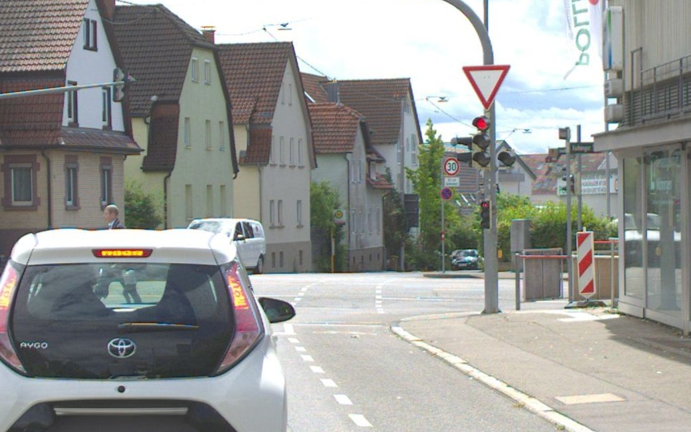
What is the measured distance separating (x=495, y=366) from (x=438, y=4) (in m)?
14.0

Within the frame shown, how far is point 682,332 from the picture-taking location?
29.1 metres

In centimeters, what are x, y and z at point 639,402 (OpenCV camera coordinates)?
(244, 154, 1906)

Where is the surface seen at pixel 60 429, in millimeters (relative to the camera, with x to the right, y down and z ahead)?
(-1314, 977, 10494)

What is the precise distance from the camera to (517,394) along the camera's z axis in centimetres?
2084

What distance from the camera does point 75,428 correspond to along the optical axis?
10143mm

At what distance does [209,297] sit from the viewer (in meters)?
10.8

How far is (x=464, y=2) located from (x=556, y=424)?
1995 centimetres

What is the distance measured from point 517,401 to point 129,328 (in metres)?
9.94

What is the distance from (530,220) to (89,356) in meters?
61.5

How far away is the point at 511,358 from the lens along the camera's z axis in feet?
84.7

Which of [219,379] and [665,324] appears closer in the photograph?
[219,379]

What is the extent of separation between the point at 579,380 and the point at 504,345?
6437mm

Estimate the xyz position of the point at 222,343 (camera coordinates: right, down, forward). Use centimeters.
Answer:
(-58, 59, 1069)

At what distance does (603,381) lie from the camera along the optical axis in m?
21.7

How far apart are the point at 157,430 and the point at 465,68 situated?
27.1m

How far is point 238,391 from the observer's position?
10575mm

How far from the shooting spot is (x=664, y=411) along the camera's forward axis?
60.1 feet

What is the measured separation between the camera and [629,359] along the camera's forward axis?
81.1 feet
